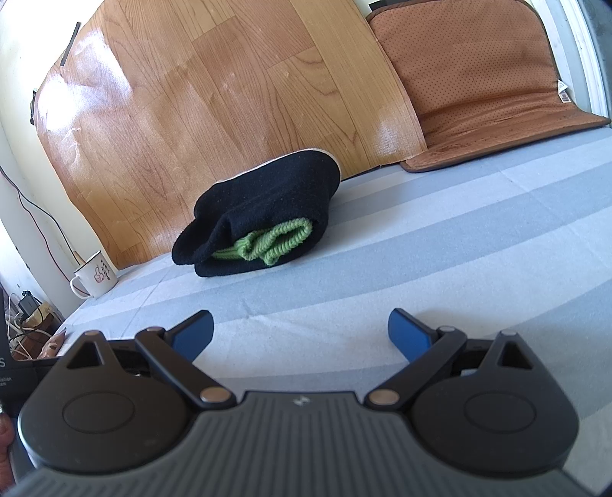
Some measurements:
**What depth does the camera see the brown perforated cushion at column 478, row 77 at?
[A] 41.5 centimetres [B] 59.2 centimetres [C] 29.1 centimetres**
[C] 29.1 centimetres

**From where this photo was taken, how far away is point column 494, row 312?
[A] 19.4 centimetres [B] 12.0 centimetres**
[B] 12.0 centimetres

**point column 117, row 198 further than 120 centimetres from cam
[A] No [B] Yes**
[A] No

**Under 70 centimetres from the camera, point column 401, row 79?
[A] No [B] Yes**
[B] Yes

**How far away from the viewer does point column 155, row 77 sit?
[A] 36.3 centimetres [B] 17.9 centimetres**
[A] 36.3 centimetres

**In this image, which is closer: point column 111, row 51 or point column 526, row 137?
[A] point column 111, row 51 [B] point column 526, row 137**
[B] point column 526, row 137

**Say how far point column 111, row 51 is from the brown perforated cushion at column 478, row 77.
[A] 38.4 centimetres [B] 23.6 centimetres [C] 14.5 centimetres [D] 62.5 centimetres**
[D] 62.5 centimetres

